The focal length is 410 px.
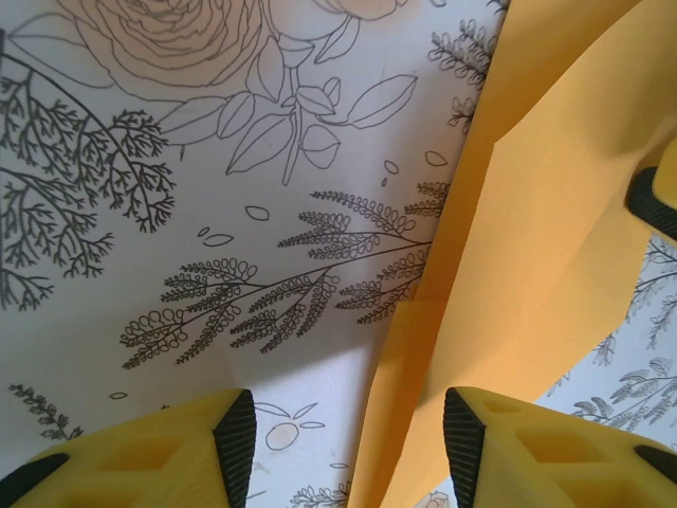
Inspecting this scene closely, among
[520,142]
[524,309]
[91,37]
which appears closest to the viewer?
[91,37]

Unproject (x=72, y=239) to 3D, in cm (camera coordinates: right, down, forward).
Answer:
(-5.2, -0.3, 7.8)

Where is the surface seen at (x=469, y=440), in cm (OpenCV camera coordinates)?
(2.4, 3.5, 7.7)

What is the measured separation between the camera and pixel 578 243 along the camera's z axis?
12.4 cm

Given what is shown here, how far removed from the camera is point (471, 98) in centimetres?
10.7

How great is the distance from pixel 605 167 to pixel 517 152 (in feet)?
0.124

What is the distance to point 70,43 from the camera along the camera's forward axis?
72 millimetres

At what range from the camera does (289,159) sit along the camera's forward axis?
0.299 ft

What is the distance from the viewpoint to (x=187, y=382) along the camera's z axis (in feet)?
0.306

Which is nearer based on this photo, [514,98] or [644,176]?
[514,98]

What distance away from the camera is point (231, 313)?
0.094 metres

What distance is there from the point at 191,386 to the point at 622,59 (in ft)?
0.440

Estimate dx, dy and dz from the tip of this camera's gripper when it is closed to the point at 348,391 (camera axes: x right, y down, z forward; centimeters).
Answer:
(0.0, 0.3, 1.8)

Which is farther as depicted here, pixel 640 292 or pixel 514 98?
pixel 640 292

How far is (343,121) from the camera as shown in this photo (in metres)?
0.094

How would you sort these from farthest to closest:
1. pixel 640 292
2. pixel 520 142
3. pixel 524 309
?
pixel 640 292, pixel 524 309, pixel 520 142

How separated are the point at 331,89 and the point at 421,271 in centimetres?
5.2

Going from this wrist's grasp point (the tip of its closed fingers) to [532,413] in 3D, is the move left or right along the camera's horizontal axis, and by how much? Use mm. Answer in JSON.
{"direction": "right", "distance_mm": 33}

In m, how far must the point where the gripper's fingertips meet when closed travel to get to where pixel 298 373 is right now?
0.017

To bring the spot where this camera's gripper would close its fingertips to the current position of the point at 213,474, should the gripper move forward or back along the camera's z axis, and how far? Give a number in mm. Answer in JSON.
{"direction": "back", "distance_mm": 26}

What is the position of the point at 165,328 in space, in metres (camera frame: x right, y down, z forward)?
(-0.038, 0.016, 0.089)

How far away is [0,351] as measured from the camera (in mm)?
77

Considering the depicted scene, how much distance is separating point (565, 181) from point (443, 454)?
0.287 ft

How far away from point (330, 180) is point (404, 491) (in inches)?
3.75

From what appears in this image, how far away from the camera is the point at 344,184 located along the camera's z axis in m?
0.098

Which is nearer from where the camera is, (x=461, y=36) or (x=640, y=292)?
(x=461, y=36)
